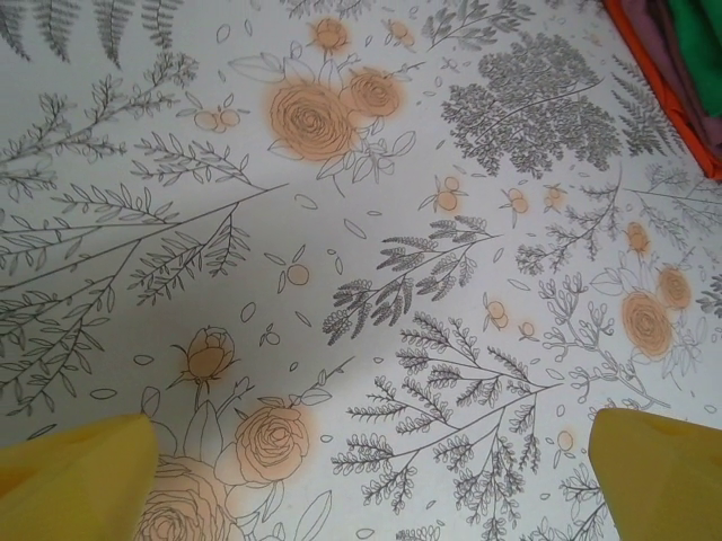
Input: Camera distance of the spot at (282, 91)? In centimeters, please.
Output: 20.6 cm or so.
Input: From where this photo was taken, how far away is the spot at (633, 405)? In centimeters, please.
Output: It's about 23.0 cm away.
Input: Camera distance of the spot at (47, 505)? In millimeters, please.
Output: That's 65 mm.
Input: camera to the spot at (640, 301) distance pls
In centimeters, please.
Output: Looks like 25.7 cm.
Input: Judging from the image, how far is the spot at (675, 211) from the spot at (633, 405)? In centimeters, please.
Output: Roughly 14.9 cm.
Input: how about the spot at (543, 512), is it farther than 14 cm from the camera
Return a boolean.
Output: true
